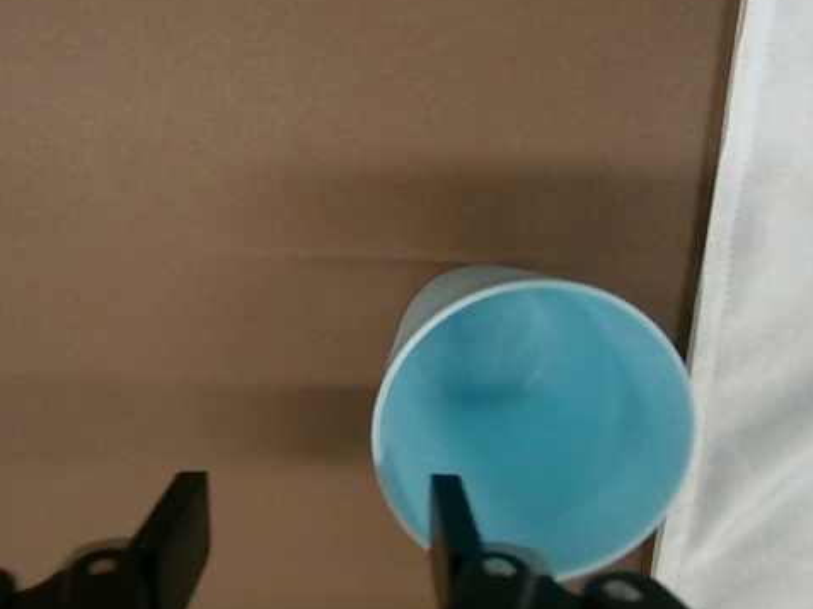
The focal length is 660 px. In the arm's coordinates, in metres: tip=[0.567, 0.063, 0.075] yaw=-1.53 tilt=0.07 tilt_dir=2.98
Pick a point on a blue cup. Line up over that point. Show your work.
Blue cup: pixel (532, 386)
Going straight down, the gripper lands at: (332, 420)
Offset right in the picture ≈ 0.072 m
Offset up in the picture ≈ 0.013 m
Picture right, in the arm's axes = (cos(yaw), sin(yaw)) = (cos(-1.53), sin(-1.53)) = (0.041, -0.999)
Picture up, in the arm's axes = (-sin(yaw), cos(yaw)) = (0.999, 0.041)
Move = offset right * picture right + offset up * picture up = 0.072 * (0.041, -0.999) + 0.013 * (0.999, 0.041) = (0.016, -0.071) m
Goal = tip + move = (0.567, 0.063) + (0.016, -0.071) = (0.583, -0.008) m
Distance to move = sqrt(0.016^2 + (-0.071)^2) = 0.073 m
Lined up already (within 0.02 m)? 0.073 >= 0.02, so no
